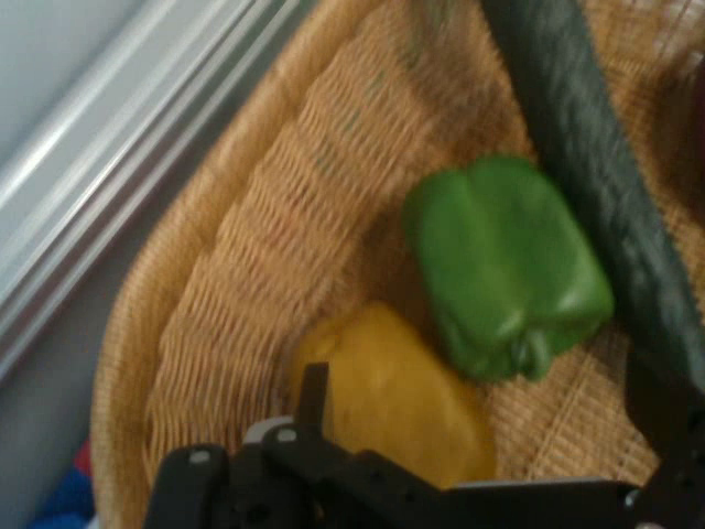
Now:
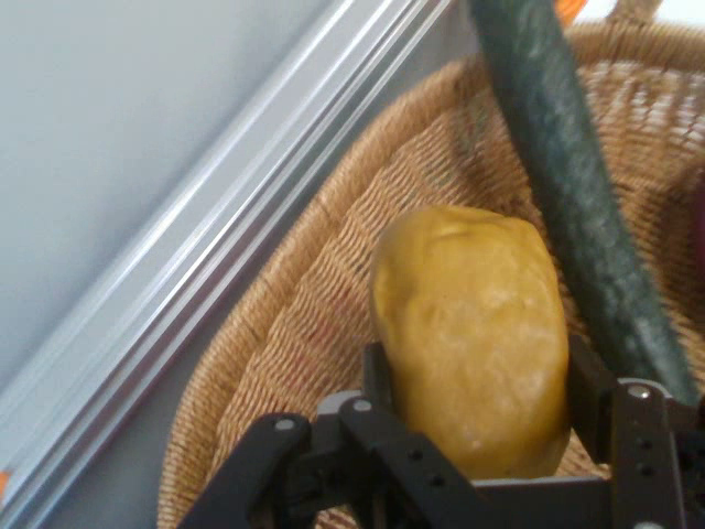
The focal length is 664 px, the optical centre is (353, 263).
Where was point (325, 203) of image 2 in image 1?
[284, 76]
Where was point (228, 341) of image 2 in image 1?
[169, 241]
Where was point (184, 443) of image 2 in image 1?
[121, 356]
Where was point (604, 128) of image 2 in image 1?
[592, 4]
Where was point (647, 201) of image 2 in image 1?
[638, 87]
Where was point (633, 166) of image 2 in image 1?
[624, 49]
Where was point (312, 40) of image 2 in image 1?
out of view
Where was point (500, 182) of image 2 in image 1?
[478, 64]
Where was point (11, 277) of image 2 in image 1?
out of view
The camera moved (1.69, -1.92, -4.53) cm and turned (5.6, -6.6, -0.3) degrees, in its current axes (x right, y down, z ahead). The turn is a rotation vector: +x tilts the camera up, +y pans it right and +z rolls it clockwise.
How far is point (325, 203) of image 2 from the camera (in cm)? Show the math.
Same point in image 1: (284, 76)
Lens distortion: small
Without the rotation = (284, 76) rotated by (-5.6, 6.6, 0.3) degrees = (362, 145)
Shift in y = 145 − 203 = -58 px
Pixels from centre = 145 − 263 = -118 px
Depth = (focal length × move down − pixels from centre × move ahead) ÷ shift = (664 × (-1.92) − (-118) × (-4.53)) ÷ (-58) = (-1274.88 − 534.54) ÷ (-58) = -1809.42 ÷ (-58) = 31.2 cm
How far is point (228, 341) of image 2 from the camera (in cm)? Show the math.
Same point in image 1: (169, 241)
Lens distortion: small
Without the rotation = (169, 241) rotated by (-5.6, 6.6, 0.3) degrees = (249, 305)
Shift in y = 305 − 341 = -36 px
Pixels from centre = 305 − 263 = 42 px
Depth = (focal length × move down − pixels from centre × move ahead) ÷ shift = (664 × (-1.92) − 42 × (-4.53)) ÷ (-36) = (-1274.88 − (-190.26)) ÷ (-36) = -1084.62 ÷ (-36) = 30.1 cm
